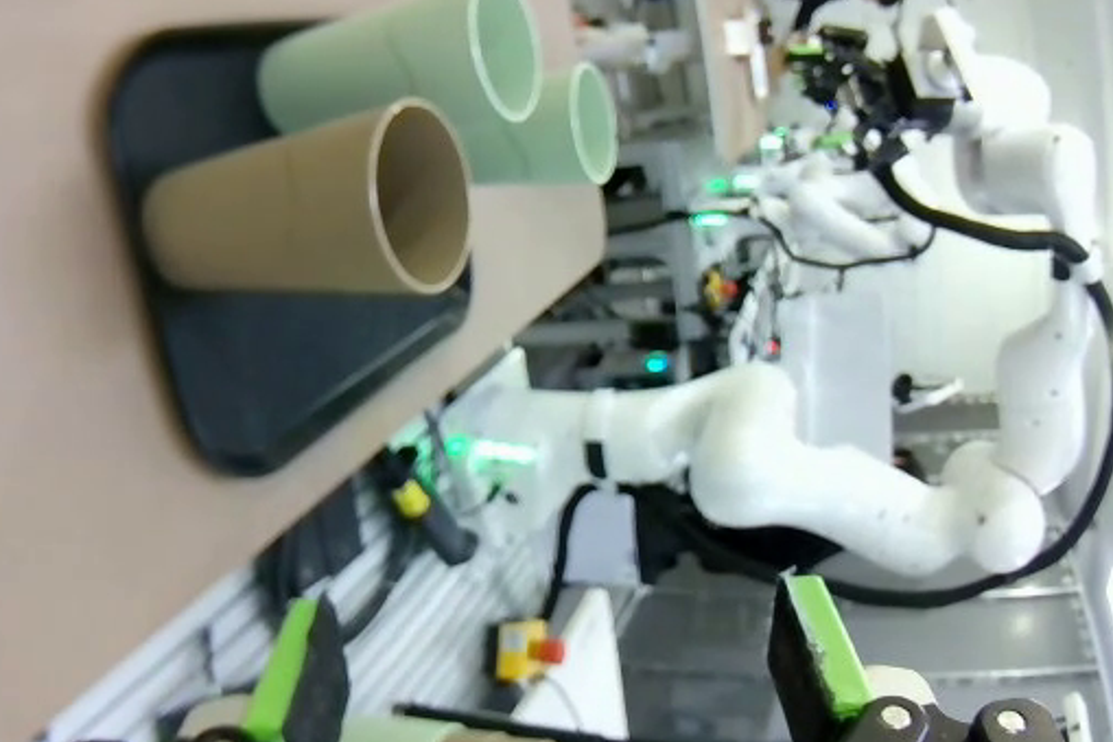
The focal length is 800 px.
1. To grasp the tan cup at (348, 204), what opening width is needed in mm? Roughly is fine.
71 mm
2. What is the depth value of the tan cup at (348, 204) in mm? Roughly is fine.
314 mm
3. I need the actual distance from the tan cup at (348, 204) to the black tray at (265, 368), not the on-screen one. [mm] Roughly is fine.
195 mm
